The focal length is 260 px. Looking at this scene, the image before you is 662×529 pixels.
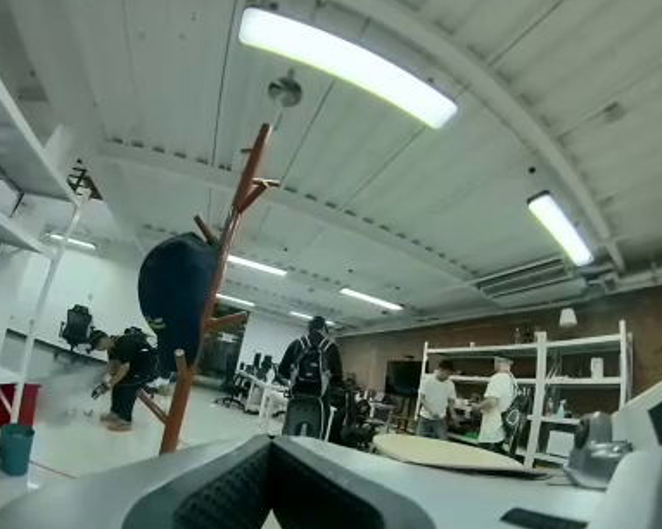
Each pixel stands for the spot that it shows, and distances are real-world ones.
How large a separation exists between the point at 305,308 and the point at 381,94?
156.44 inches

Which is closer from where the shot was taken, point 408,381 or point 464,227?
point 464,227

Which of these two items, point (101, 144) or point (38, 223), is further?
point (101, 144)

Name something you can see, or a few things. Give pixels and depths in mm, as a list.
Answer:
- cap (177, 299): 399 mm

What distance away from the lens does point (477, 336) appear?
155.12 inches

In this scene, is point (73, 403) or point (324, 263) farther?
point (324, 263)

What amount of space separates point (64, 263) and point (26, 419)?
3.897 meters

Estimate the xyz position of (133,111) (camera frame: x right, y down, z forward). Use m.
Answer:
(-1.594, -1.439, 1.758)

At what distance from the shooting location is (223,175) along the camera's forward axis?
2.438m

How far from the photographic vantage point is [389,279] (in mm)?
4273

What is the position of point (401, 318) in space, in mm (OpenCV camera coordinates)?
(1370, 1002, 4997)

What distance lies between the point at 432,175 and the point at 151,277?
7.715 feet

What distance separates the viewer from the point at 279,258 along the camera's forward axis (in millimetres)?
4202

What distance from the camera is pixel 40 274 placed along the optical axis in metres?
2.910

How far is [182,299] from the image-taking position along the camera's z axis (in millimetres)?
403

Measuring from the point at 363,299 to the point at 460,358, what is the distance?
1878 mm

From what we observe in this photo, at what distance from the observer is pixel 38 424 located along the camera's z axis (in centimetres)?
107.0

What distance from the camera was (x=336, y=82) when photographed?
64.19 inches
